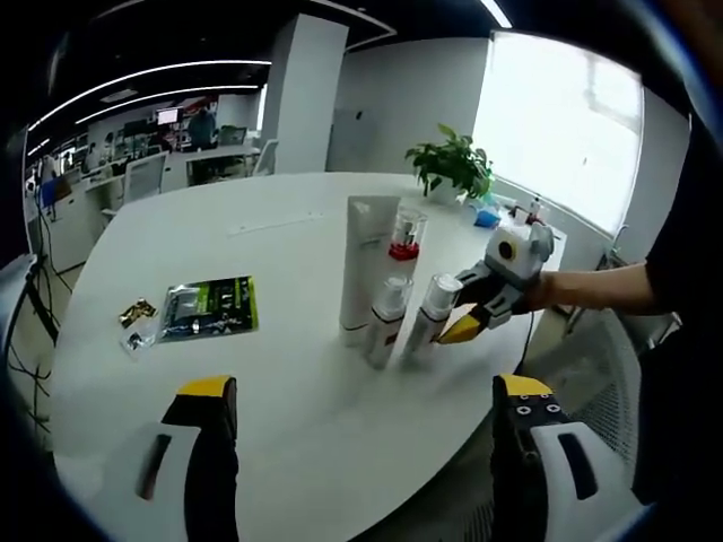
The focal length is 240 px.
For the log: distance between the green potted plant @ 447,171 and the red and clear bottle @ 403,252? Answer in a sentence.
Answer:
Measured point to point, the green potted plant @ 447,171 and the red and clear bottle @ 403,252 are 0.829m apart.
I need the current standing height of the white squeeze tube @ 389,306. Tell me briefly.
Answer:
As it sits, the white squeeze tube @ 389,306 is 0.121m tall.
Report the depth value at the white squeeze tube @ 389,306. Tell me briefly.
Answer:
The depth of the white squeeze tube @ 389,306 is 0.225m.
